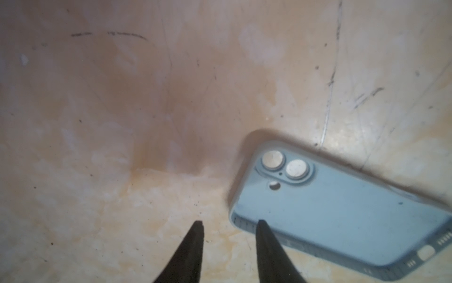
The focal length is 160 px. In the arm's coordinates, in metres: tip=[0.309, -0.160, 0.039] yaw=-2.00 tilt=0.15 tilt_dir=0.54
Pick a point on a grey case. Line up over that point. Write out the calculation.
Grey case: pixel (335, 214)
Going straight down, the gripper lands at: (233, 193)
Offset right in the image ≈ 0.078 m
Offset up in the image ≈ -0.013 m
Image right, in the arm's axes = (cos(yaw), sin(yaw)) = (cos(-2.00), sin(-2.00)) = (-0.416, -0.909)
Image up, in the arm's axes = (-sin(yaw), cos(yaw)) = (0.909, -0.416)
Move = offset right × image right + offset up × image up = 0.078 × (-0.416, -0.909) + (-0.013) × (0.909, -0.416) = (-0.044, -0.065) m
Goal = tip + move = (0.309, -0.160) + (-0.044, -0.065) = (0.265, -0.225) m
Distance to move = √((-0.044)² + (-0.065)²) = 0.078 m
Lined up before moving (within 0.02 m)? 0.078 ≥ 0.02, so no
